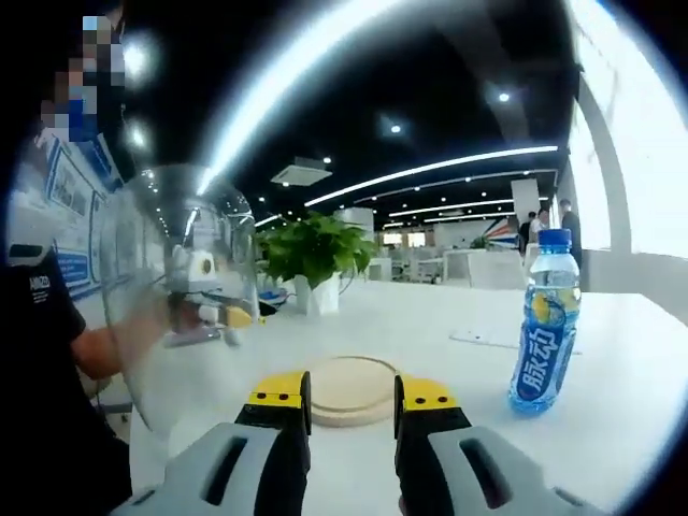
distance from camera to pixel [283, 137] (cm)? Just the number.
289.3
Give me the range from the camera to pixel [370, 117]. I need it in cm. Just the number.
260.2
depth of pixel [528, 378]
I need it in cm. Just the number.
16.6
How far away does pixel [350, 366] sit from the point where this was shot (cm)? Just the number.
32.8
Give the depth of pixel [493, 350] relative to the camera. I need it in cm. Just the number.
33.6
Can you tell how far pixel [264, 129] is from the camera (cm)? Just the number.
263.7
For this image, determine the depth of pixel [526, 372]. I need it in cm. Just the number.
17.0
